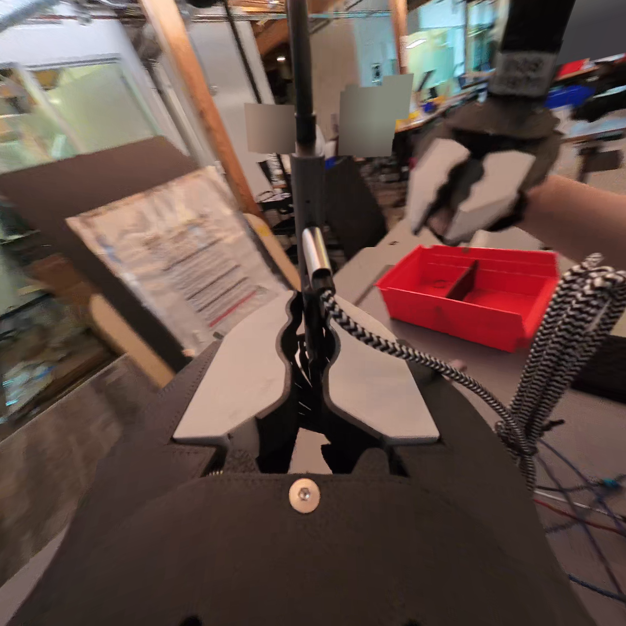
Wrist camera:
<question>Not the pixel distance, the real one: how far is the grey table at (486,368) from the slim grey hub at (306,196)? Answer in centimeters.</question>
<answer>around 52.7 centimeters</answer>
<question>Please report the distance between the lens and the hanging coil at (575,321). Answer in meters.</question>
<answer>around 0.084 meters</answer>
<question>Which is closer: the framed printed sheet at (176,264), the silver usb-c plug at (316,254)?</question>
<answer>the silver usb-c plug</answer>
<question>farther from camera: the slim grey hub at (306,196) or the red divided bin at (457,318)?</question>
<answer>the red divided bin</answer>
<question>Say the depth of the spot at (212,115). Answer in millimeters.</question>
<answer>around 2578 millimeters</answer>
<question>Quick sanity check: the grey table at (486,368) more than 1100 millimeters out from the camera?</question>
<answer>no</answer>
